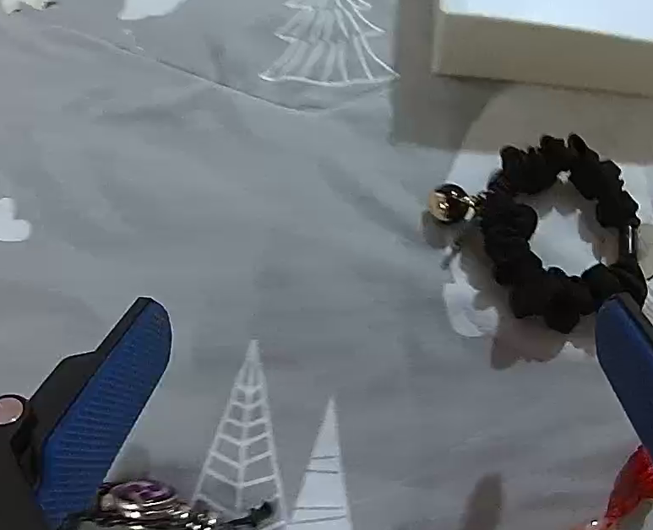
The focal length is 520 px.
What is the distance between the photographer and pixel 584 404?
14.7 centimetres

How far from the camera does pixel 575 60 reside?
6.51 inches

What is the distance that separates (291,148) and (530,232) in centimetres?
8.7

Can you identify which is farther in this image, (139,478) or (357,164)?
(357,164)

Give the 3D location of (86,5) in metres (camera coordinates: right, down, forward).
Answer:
(-0.123, -0.121, 0.215)

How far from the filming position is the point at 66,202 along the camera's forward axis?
0.179 m

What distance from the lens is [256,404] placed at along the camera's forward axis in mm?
154

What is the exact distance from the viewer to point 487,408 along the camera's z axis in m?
0.149

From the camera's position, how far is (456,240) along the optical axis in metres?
0.167

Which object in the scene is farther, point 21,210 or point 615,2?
point 615,2

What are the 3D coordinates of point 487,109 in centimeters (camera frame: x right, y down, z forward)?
(6.0, -5.8, 18.3)

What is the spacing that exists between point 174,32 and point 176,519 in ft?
0.618

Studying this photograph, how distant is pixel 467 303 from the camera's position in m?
0.160

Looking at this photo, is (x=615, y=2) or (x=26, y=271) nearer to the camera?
(x=26, y=271)

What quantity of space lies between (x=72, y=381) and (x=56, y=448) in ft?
0.047

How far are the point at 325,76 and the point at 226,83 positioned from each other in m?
0.039

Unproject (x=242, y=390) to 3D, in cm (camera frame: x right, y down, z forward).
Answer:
(-2.6, 3.9, 15.6)

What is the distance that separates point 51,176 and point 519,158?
0.174 m

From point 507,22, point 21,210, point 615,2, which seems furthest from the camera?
point 615,2

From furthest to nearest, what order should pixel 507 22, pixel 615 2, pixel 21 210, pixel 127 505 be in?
pixel 615 2 > pixel 21 210 > pixel 507 22 > pixel 127 505

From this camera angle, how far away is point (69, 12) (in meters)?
0.215

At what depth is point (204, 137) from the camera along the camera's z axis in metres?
0.186

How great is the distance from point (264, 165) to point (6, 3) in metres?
0.192
